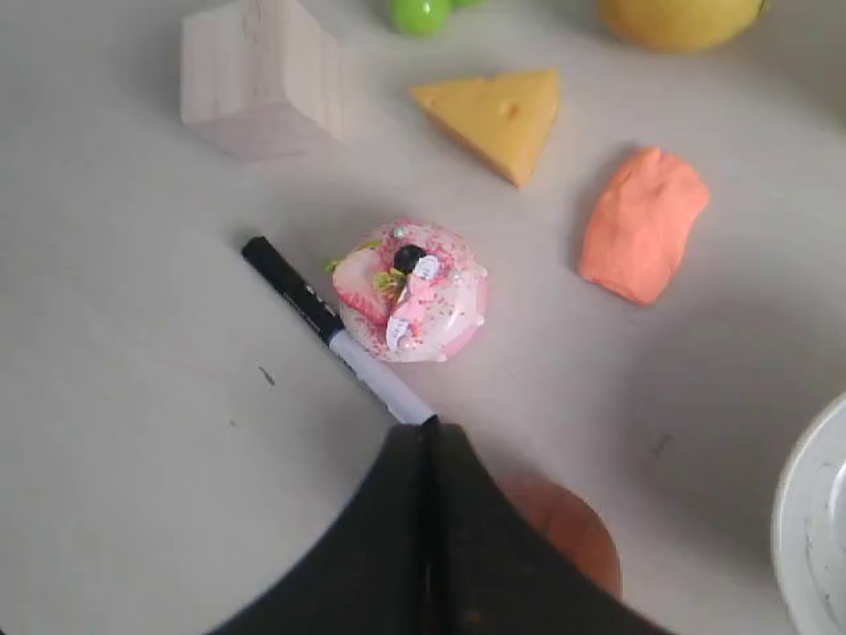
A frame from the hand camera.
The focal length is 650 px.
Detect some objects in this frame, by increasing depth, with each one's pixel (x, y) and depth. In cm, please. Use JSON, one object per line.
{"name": "white plate", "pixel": [809, 517], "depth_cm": 24.2}
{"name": "pink toy donut", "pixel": [413, 291], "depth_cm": 28.7}
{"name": "orange clay lump", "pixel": [639, 229], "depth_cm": 29.6}
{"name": "yellow cheese wedge", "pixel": [508, 119], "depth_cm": 30.9}
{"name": "black and white marker", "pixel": [401, 401], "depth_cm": 31.6}
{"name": "wooden block", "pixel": [261, 78], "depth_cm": 32.9}

